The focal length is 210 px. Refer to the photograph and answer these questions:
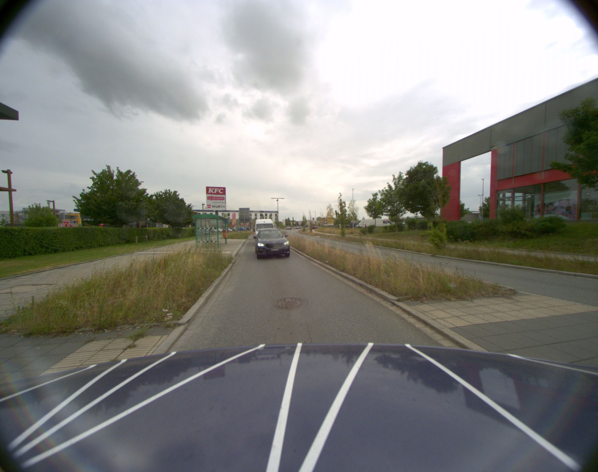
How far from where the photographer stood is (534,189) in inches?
944

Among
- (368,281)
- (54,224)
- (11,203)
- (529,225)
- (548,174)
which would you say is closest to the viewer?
(368,281)

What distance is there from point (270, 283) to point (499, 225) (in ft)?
62.3

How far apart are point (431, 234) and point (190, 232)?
108ft

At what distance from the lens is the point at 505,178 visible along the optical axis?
21.6m

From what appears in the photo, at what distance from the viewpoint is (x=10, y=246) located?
9.33 meters

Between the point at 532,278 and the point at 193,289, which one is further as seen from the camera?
the point at 532,278

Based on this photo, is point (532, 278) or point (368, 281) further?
point (532, 278)

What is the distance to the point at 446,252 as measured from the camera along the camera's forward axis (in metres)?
11.7

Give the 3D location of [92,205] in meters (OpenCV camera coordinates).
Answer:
(-15.83, -2.48, 15.98)

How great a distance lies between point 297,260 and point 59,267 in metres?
9.74

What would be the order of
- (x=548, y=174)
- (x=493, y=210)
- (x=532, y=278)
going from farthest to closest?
(x=493, y=210) > (x=548, y=174) > (x=532, y=278)

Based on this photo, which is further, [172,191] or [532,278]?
[172,191]

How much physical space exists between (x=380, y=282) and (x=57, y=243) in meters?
16.4

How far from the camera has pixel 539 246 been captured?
1313cm

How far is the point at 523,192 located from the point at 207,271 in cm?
3369

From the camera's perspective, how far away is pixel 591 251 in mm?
10980

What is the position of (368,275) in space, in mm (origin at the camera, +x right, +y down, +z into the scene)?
(2054, 1135, 6319)

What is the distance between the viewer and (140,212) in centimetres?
1741

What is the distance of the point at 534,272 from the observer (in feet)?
25.3

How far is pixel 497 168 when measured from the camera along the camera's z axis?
878 inches

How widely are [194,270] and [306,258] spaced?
20.1 feet

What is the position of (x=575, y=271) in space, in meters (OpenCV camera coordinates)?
(9.45, 1.14, 7.20)
